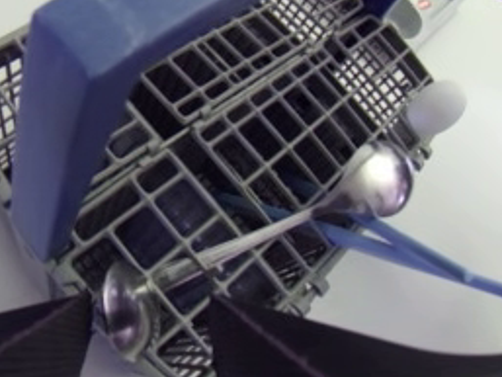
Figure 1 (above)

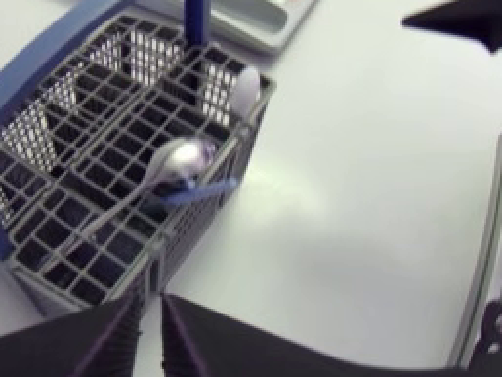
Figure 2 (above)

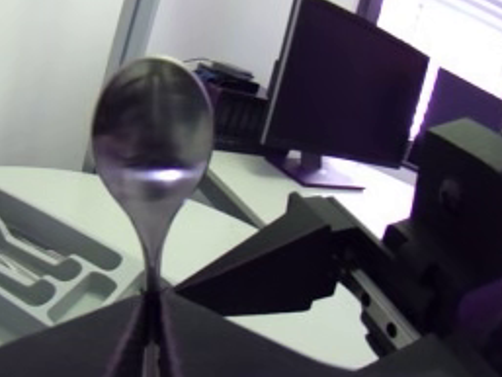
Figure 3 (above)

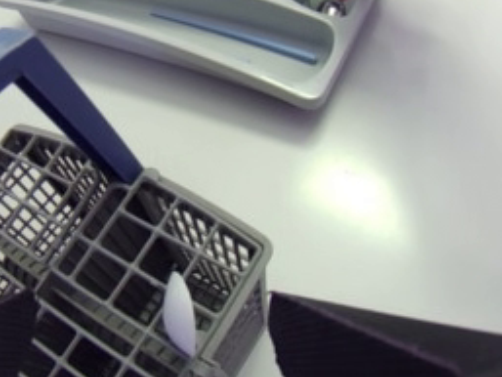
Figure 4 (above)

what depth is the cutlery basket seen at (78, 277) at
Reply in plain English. Around 15.9 cm.
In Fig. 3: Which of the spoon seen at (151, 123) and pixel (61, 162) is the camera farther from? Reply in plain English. Pixel (61, 162), by depth.
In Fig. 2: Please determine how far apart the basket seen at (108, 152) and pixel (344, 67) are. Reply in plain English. Somewhere around 37.7 cm.
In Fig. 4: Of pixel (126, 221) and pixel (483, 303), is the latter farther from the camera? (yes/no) yes
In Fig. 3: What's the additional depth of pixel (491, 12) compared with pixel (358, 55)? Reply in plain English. That's about 68.7 cm.
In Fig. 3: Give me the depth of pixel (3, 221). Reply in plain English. Close to 61.4 cm.
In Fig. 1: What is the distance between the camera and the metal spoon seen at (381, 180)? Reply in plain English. Around 15.3 cm.
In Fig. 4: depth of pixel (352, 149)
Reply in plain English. About 31.9 cm from the camera.
